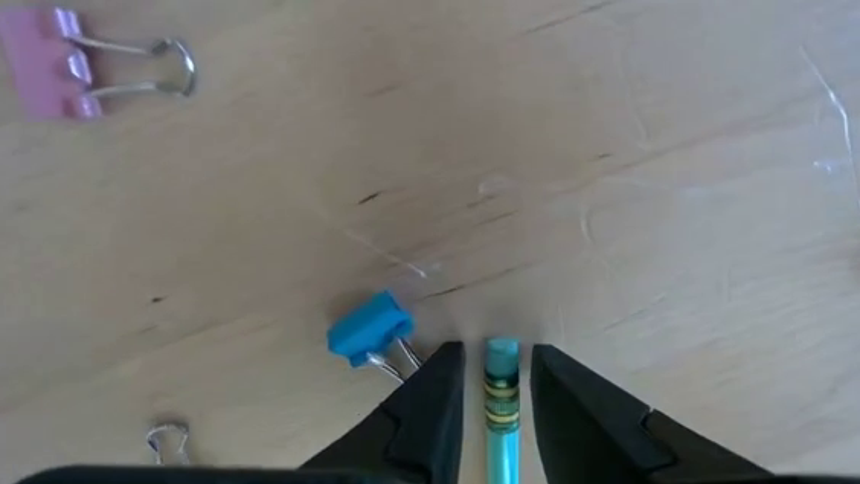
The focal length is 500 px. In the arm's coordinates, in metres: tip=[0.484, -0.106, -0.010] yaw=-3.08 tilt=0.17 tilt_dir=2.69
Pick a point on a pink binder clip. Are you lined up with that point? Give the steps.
Pink binder clip: pixel (60, 58)
Where the gripper would land: (483, 366)
Gap right in the image ≈ -0.065 m
Gap up in the image ≈ 0.063 m
Image right, in the arm's axes = (cos(yaw), sin(yaw)) = (cos(-3.08), sin(-3.08)) = (-0.998, -0.062)
Image up, in the arm's axes = (-sin(yaw), cos(yaw)) = (0.062, -0.998)
Move = gap right × image right + gap up × image up = -0.065 × (-0.998, -0.062) + 0.063 × (0.062, -0.998) = (0.069, -0.059) m
New position = tip + move = (0.484, -0.106) + (0.069, -0.059) = (0.553, -0.165) m
Distance to move = √(0.069² + (-0.059)²) = 0.091 m
Lined up (within 0.02 m)? 0.091 ≥ 0.02, so no
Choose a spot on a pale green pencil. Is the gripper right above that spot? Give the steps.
Pale green pencil: pixel (500, 428)
Where the gripper would land: (483, 366)
Gap right in the image ≈ 0.002 m
Gap up in the image ≈ -0.008 m
Image right, in the arm's axes = (cos(yaw), sin(yaw)) = (cos(-3.08), sin(-3.08)) = (-0.998, -0.062)
Image up, in the arm's axes = (-sin(yaw), cos(yaw)) = (0.062, -0.998)
Move = gap right × image right + gap up × image up = 0.002 × (-0.998, -0.062) + (-0.008) × (0.062, -0.998) = (-0.002, 0.008) m
New position = tip + move = (0.484, -0.106) + (-0.002, 0.008) = (0.482, -0.098) m
Distance to move = √((-0.002)² + 0.008²) = 0.008 m
Lined up (within 0.02 m)? 0.008 < 0.02, so yes
